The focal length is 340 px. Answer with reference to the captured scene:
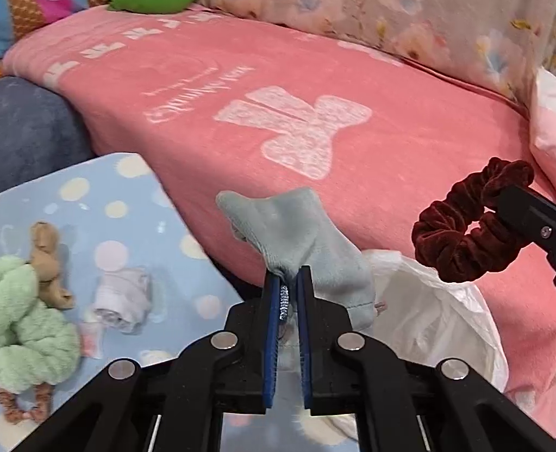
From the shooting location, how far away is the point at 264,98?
596 mm

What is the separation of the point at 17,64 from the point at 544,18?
146.1 centimetres

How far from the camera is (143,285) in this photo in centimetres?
33.2

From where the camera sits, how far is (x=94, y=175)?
469 millimetres

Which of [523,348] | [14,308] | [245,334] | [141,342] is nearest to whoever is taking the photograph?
[245,334]

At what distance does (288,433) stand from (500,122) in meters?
0.817

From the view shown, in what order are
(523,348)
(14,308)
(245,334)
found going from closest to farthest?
(245,334) → (14,308) → (523,348)

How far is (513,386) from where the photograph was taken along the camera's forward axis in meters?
0.380

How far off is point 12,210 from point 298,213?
478 millimetres

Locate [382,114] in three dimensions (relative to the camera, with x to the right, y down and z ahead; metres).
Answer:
(0.209, -0.218, 0.615)

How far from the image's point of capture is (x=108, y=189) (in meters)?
0.454

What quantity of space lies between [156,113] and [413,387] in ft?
1.837

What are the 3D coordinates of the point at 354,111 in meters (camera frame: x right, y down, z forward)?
(0.149, -0.221, 0.609)

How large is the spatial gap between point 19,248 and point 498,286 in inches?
25.45

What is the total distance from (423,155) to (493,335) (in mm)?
336

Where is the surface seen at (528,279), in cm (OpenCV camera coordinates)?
(36.0, 8.9, 38.2)

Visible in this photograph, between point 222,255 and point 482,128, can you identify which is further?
point 482,128

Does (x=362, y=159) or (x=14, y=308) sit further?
(x=362, y=159)

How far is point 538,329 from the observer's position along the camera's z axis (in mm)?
359

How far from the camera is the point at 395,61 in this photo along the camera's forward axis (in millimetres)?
832

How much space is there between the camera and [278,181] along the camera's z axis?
45.7cm

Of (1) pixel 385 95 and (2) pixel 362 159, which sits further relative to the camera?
(1) pixel 385 95

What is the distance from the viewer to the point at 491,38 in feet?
2.175
